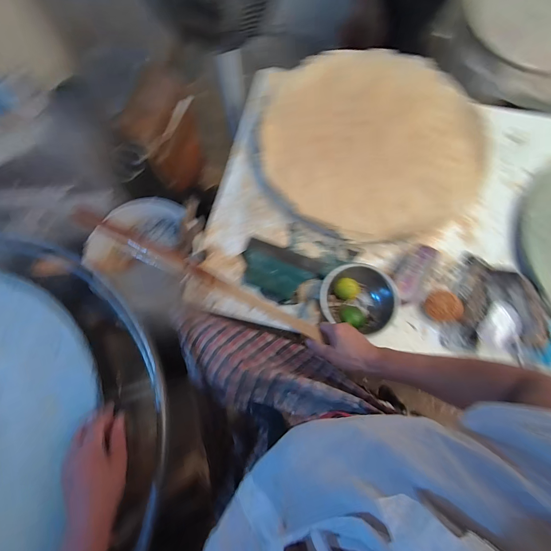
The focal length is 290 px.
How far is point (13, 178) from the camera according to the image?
695mm

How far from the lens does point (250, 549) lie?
0.836ft

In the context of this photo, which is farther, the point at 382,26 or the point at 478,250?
the point at 382,26

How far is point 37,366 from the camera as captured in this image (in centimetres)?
49.3

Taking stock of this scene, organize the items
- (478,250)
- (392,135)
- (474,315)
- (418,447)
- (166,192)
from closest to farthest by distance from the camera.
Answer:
(418,447)
(474,315)
(478,250)
(392,135)
(166,192)

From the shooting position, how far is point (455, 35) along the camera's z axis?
4.395ft

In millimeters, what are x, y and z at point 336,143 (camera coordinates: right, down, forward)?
(168, -359, 791)

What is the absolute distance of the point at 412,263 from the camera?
0.689 m

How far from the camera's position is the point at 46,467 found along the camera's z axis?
45.1 centimetres

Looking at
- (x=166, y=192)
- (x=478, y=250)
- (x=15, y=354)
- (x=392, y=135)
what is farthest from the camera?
(x=166, y=192)

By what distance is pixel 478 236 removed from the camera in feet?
2.442

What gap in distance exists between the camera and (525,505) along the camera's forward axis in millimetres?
174

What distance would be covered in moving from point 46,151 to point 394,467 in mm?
899

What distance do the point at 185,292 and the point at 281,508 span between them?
0.502 metres

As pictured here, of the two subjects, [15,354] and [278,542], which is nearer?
[278,542]

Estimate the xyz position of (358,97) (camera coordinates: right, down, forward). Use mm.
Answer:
(235, -506, 824)

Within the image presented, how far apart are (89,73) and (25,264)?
92.5 centimetres

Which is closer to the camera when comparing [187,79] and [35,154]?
[35,154]

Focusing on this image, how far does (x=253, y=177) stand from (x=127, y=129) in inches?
22.01

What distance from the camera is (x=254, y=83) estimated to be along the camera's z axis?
95.1 centimetres

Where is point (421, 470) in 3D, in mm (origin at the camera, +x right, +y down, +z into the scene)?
(112, 150, 223)

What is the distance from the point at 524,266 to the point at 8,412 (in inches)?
43.16

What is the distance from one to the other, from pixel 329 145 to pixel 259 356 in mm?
581
